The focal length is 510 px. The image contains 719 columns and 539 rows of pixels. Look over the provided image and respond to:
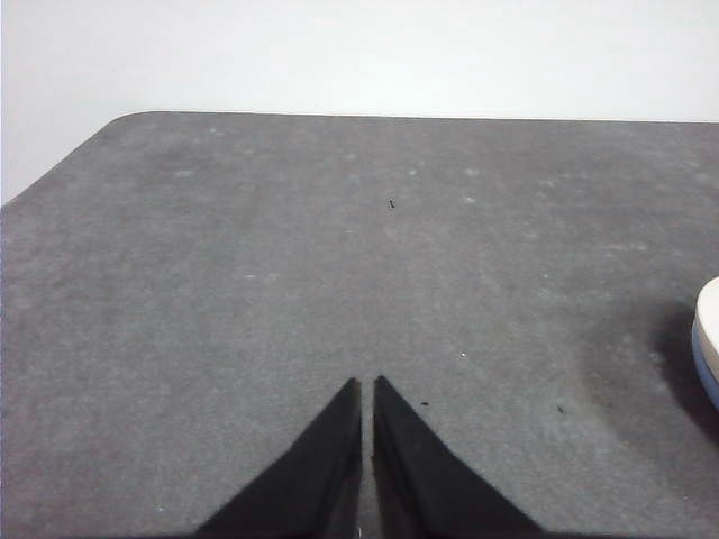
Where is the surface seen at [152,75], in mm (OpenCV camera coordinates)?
(-282, -254, 670)

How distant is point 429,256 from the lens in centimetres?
40.4

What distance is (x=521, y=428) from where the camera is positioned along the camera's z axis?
26.3 centimetres

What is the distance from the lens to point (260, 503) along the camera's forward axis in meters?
0.073

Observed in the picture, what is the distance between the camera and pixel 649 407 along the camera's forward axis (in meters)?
0.278

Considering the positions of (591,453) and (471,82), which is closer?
(591,453)

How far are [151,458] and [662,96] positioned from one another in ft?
2.550

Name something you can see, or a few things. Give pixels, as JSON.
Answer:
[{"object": "blue plate", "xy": [708, 376]}, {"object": "white plate", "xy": [708, 316]}]

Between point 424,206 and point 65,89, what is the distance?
0.519 m

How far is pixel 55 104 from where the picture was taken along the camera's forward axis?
681mm

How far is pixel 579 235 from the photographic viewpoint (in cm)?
44.1

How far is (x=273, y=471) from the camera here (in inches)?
3.22

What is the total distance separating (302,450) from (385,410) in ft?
0.070

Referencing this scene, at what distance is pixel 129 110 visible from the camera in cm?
69.2

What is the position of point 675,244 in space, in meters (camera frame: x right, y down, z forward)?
(0.259, -0.022, 0.432)

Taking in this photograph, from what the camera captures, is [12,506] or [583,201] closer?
[12,506]

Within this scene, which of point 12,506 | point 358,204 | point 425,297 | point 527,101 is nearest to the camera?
point 12,506

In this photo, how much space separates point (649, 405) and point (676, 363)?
47 mm
